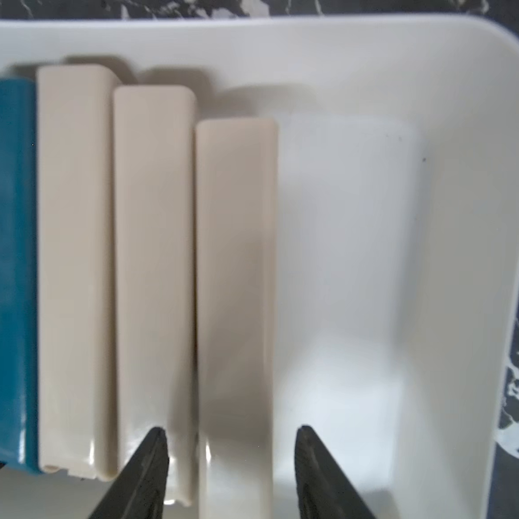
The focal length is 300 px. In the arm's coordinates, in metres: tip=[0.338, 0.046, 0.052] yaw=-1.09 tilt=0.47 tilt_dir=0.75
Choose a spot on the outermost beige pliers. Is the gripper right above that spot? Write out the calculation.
Outermost beige pliers: at (236, 278)
Spot straight below the gripper: (237, 434)
Gap right in the picture ≈ 0.000 m
Gap up in the picture ≈ 0.047 m
Picture right, in the arm's axes = (cos(yaw), sin(yaw)) = (cos(-1.09), sin(-1.09)) = (0.462, -0.887)
Picture up, in the arm's axes = (-sin(yaw), cos(yaw)) = (0.887, 0.462)
Move = gap right * picture right + gap up * picture up = 0.000 * (0.462, -0.887) + 0.047 * (0.887, 0.462) = (0.042, 0.022) m
Target = tip + move = (0.338, 0.046) + (0.042, 0.022) = (0.380, 0.068) m
Length of the move = sqrt(0.042^2 + 0.022^2) = 0.047 m
Lined up (within 0.02 m)? 0.047 >= 0.02, so no
